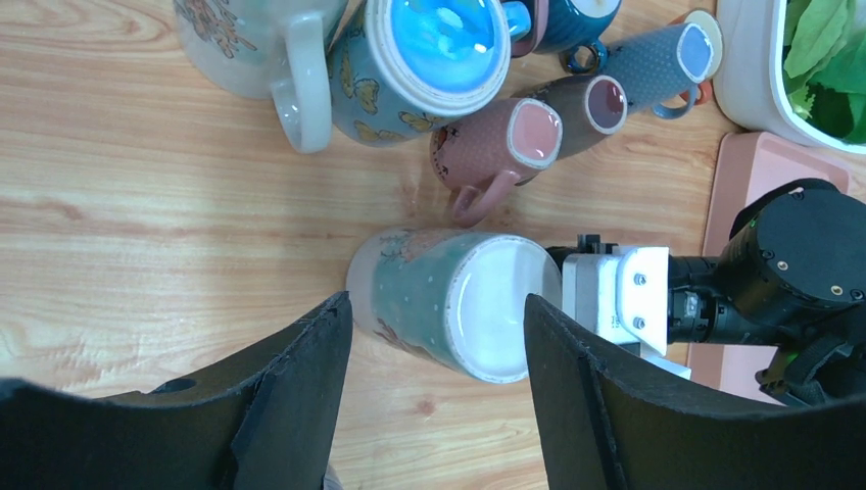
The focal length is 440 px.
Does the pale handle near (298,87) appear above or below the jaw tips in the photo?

above

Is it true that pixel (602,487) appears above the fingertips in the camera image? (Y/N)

N

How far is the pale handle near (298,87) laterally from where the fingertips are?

7.1 centimetres left

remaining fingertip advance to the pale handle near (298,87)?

12.2 centimetres

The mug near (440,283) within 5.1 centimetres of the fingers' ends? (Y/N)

N

